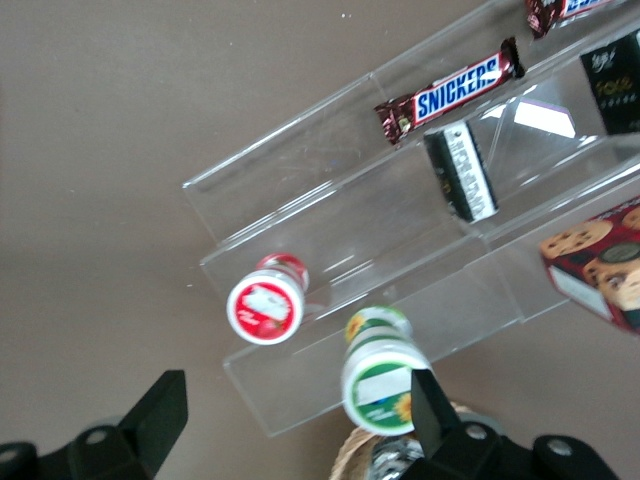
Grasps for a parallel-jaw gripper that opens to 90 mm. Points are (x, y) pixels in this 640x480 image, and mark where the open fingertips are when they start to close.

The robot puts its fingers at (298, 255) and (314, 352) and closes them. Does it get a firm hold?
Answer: No

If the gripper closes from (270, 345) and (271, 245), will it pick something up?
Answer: Yes

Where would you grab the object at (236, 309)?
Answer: [[259, 245], [281, 346]]

